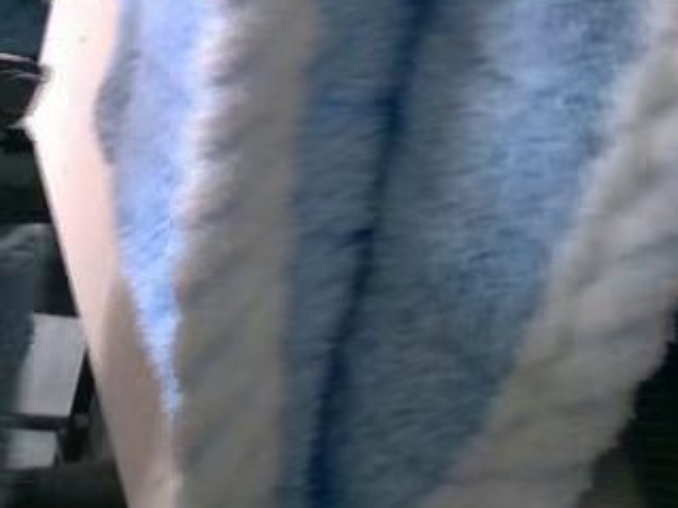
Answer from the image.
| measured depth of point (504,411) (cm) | 6.9 |
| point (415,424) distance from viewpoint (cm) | 7.1 |
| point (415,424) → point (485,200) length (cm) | 1.9 |
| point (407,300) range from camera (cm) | 7.2 |
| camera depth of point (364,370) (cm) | 7.3 |
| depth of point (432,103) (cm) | 7.0 |
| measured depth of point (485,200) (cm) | 6.9 |
